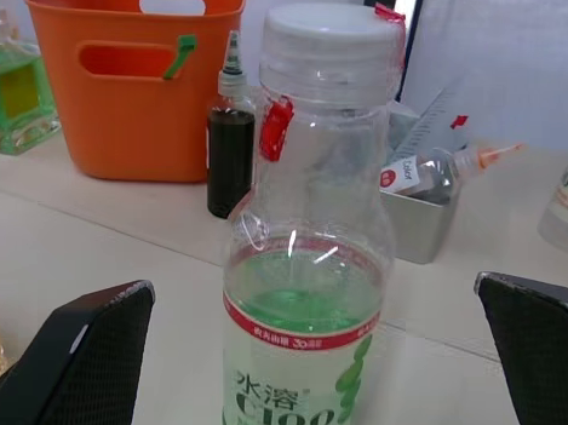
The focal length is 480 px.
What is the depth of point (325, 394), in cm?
18.3
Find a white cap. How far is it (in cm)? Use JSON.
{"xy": [327, 53], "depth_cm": 11.6}
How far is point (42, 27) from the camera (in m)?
0.363
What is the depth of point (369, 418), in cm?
25.0
